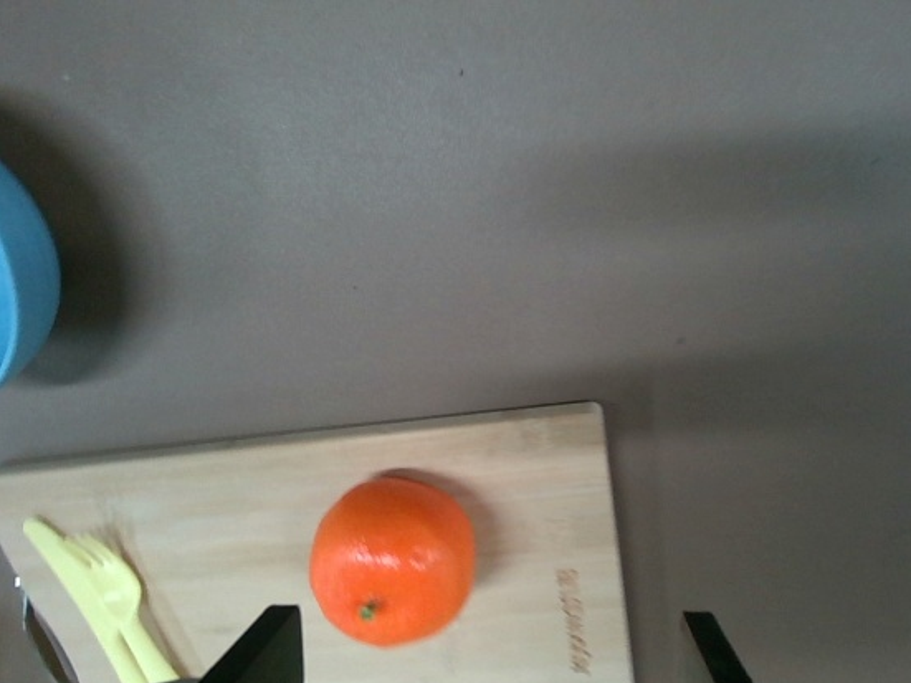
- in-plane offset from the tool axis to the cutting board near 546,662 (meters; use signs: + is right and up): [0.02, -0.09]
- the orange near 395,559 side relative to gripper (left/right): left
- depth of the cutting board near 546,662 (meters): 0.35
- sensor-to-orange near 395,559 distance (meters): 0.27
